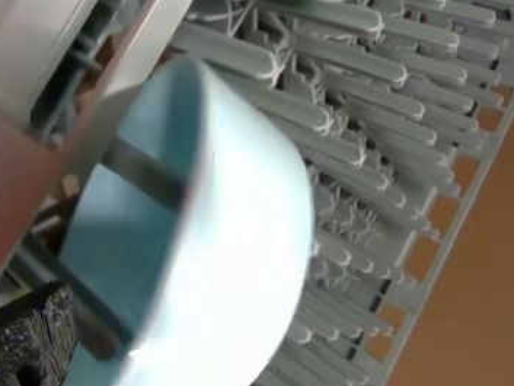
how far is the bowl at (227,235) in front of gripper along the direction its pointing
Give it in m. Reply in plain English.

The forward offset of the bowl at (227,235) from the gripper's fingertips along the approach axis is 0.022 m.

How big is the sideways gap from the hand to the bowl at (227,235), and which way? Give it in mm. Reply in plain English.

The horizontal offset in the image from the tool tip to the bowl at (227,235) is 18 mm to the left.

